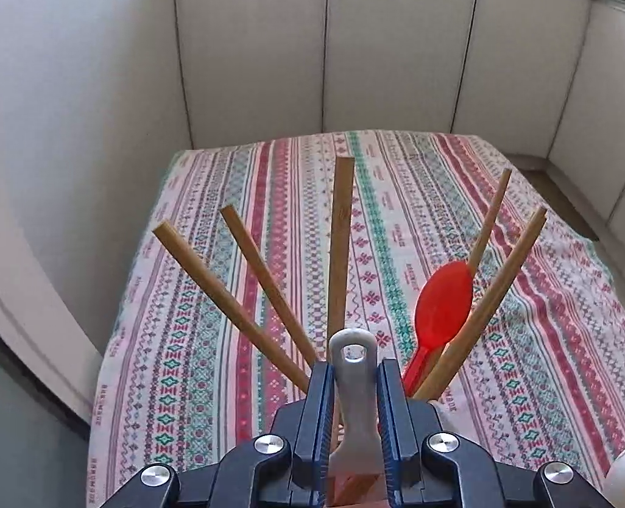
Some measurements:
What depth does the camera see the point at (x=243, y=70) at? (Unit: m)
0.941 m.
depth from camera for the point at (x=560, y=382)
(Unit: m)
0.290 m.
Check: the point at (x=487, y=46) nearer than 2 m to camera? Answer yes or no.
Yes.
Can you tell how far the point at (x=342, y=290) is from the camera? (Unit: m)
0.170 m.
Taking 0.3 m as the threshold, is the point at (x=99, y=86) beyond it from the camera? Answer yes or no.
Yes.
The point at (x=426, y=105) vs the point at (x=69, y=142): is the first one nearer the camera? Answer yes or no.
No.
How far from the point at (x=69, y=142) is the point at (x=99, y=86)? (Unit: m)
0.138 m.
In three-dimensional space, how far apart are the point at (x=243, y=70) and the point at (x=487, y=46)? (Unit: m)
0.689 m.
